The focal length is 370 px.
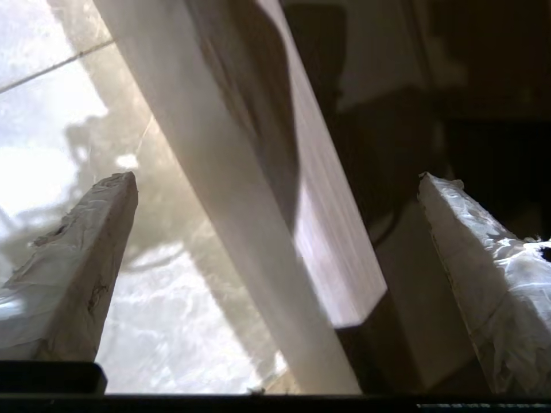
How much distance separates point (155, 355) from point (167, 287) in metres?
0.109

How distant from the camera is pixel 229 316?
579 millimetres

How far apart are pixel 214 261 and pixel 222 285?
41 millimetres

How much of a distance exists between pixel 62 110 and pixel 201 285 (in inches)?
11.92

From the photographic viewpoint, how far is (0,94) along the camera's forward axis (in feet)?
1.378

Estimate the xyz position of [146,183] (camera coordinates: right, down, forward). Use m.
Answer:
(-0.177, -0.031, 0.500)

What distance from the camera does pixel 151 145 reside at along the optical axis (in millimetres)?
493

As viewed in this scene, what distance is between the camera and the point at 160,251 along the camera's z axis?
1.716ft

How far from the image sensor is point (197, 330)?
56.4cm

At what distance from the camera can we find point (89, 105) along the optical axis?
457mm

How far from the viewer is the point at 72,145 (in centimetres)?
45.8

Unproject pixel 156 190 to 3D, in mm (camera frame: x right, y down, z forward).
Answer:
(-165, -22, 506)

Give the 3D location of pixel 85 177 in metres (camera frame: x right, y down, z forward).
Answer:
(-0.249, -0.038, 0.471)

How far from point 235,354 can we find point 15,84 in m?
0.488

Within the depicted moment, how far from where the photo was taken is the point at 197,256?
0.543 m

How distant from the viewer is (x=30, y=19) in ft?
1.370

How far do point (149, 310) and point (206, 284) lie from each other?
90 millimetres
